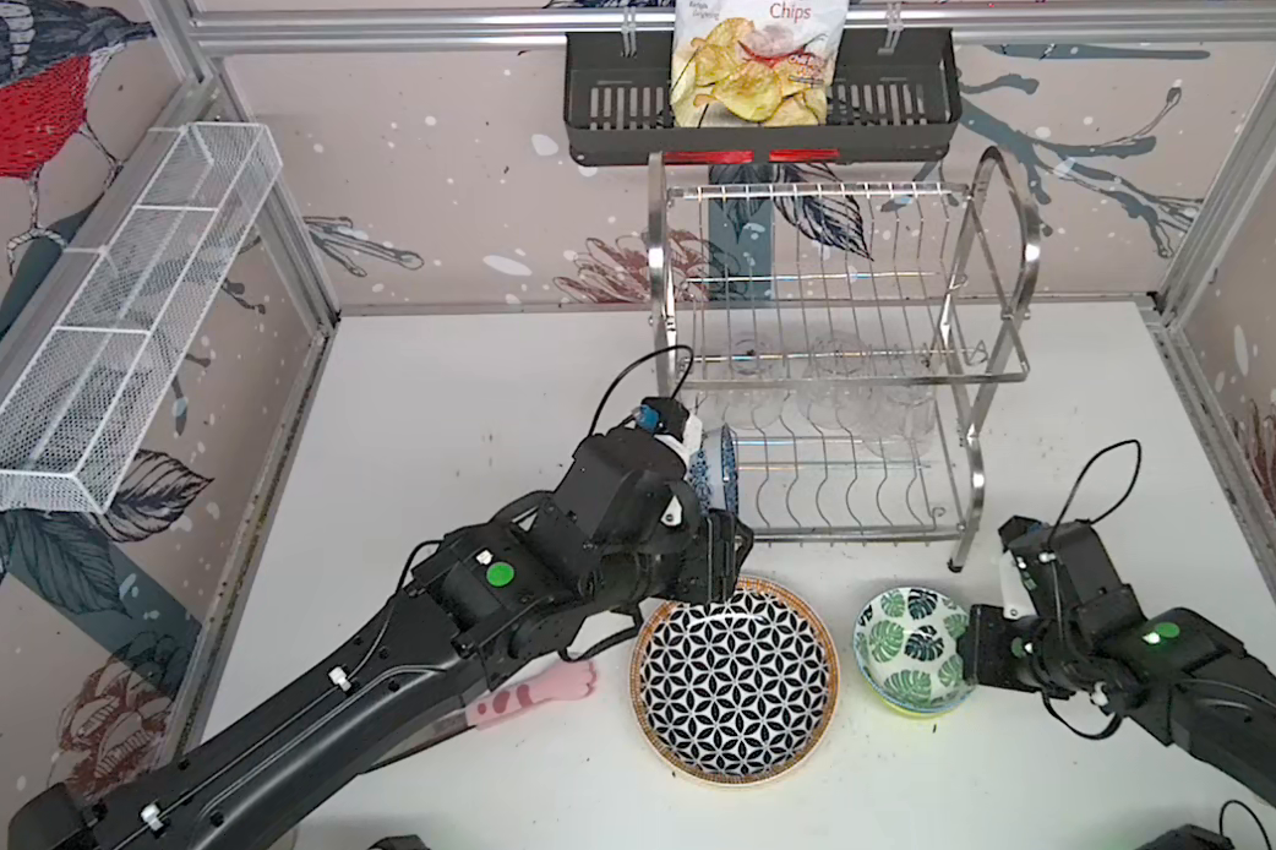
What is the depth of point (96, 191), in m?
0.84
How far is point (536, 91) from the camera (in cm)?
102.9
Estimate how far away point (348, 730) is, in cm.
44.8
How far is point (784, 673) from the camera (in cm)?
87.6
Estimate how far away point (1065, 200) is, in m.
1.16
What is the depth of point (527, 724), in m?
0.87
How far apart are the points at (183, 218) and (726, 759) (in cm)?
75.3
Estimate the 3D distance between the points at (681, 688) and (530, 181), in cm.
63.6
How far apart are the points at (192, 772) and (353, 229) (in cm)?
88.1
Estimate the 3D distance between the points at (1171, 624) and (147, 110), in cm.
105.8
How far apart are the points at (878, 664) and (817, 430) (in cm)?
28.0
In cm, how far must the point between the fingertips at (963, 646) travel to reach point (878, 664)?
8.3
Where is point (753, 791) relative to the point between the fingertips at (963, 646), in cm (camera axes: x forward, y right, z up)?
-5.3, -20.4, -11.6
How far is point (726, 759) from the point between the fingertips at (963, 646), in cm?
25.0
